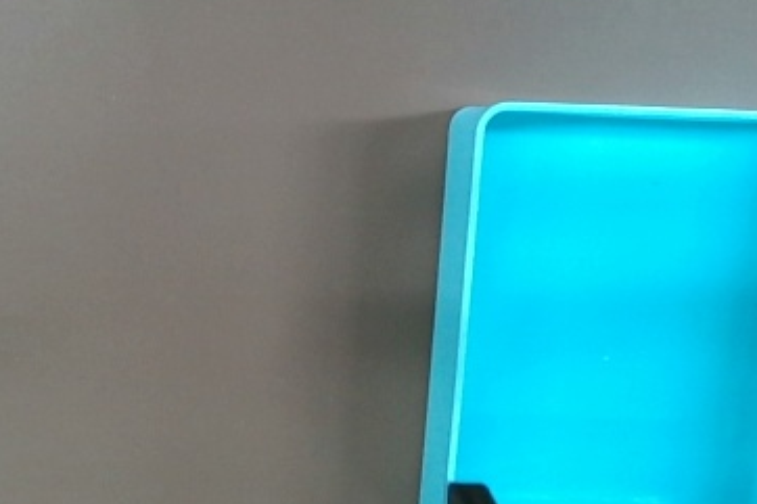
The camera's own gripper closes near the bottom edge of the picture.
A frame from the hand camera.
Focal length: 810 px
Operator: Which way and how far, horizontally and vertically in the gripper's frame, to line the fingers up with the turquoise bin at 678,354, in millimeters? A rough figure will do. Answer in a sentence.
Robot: Shift 274 mm to the right and 74 mm down.
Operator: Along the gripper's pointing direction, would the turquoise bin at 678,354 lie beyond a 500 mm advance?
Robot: No.
